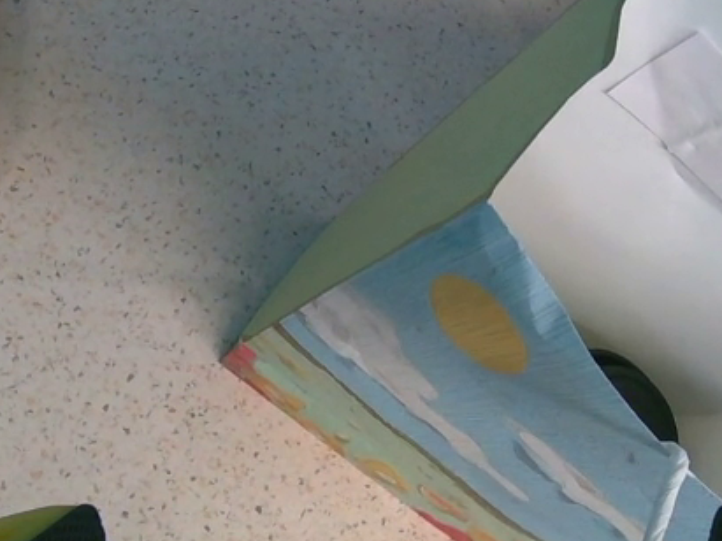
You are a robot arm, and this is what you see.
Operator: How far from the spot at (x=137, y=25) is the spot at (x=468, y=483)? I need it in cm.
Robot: Looks like 31.8 cm.
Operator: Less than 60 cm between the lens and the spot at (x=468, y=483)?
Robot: yes
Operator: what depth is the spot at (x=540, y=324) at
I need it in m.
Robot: 0.144 m.
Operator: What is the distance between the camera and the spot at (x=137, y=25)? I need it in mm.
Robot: That's 409 mm.
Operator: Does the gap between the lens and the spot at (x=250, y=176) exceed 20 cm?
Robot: yes
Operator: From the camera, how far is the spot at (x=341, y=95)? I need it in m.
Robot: 0.449 m or so.
